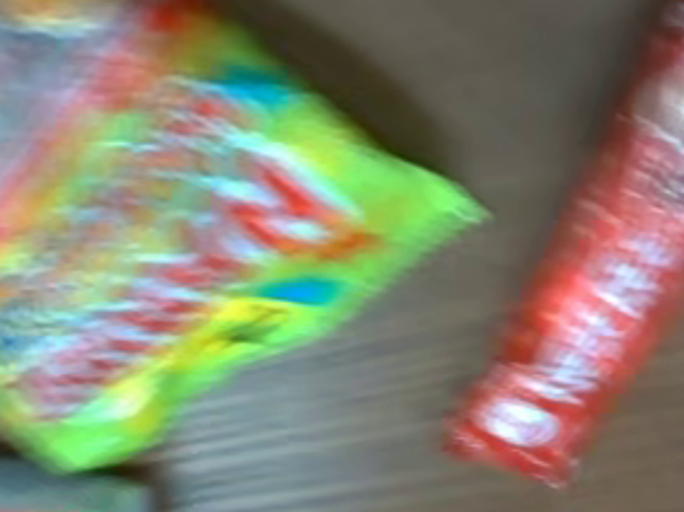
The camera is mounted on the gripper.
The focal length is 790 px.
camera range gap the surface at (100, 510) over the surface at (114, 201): 7cm.
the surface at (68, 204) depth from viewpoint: 16cm.
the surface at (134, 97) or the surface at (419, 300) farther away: The surface at (419, 300).
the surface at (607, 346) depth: 19cm.
